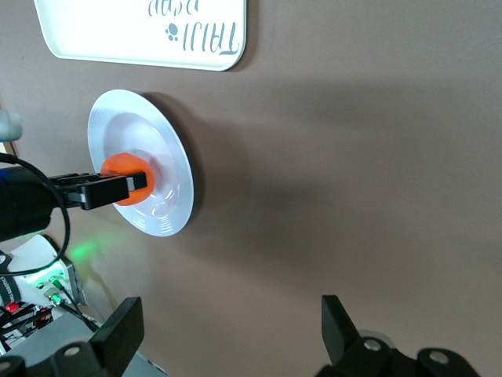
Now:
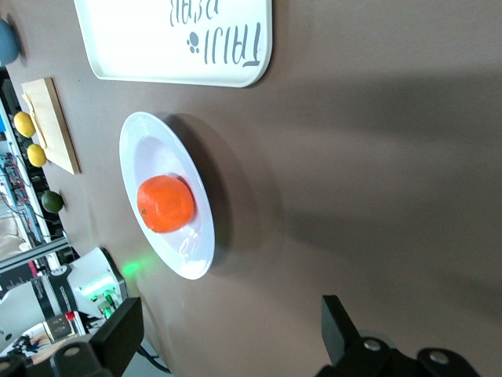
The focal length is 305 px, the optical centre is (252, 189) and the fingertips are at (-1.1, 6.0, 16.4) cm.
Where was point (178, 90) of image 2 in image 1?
[153, 71]
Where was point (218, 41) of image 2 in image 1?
[197, 33]
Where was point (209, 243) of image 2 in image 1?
[186, 202]
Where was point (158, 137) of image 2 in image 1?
[137, 112]
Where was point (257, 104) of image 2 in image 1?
[231, 85]
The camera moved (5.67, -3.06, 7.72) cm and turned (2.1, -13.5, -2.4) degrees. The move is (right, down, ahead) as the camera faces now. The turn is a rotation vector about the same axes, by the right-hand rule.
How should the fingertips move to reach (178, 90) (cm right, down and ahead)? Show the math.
In image 1: (153, 71)
Lens distortion: small
Without the rotation = (153, 71) rotated by (-2.1, 13.5, 2.4) degrees = (233, 86)
Parallax in x = 233 - 178 = 55 px
Pixels from centre = 233 - 252 = -19 px
Depth = (focal length * move right - pixels from centre * move ahead) / parallax = (305 * 5.67 - (-19) * 7.72) / 55 = (1729.35 - (-146.68)) / 55 = 1876.03 / 55 = 34.1 cm
Right of the camera = (x - centre x) * depth / focal length = (178 - 252) * 34.1 / 305 = -8.3 cm
Down from the camera = (y - centre y) * depth / focal length = (90 - 189) * 34.1 / 305 = -11.1 cm
From the fingertips = (right, down, depth) - fingertips = (-8.3, -11.1, 34.1) - (-1.1, 6.0, 16.4) = (-7.2, -17.1, 17.7) cm
Between the fingers? no
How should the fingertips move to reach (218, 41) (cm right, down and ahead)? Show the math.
In image 1: (197, 33)
Lens distortion: small
Without the rotation = (197, 33) rotated by (-2.1, 13.5, 2.4) degrees = (276, 48)
Parallax in x = 276 - 218 = 58 px
Pixels from centre = 276 - 252 = 24 px
Depth = (focal length * move right - pixels from centre * move ahead) / parallax = (305 * 5.67 - 24 * 7.72) / 58 = (1729.35 - 185.28) / 58 = 1544.07 / 58 = 26.6 cm
Right of the camera ~ -3.0 cm
Down from the camera ~ -13.1 cm
From the fingertips = (right, down, depth) - fingertips = (-3.0, -13.1, 26.6) - (-1.1, 6.0, 16.4) = (-1.9, -19.1, 10.2) cm
Between the fingers? no
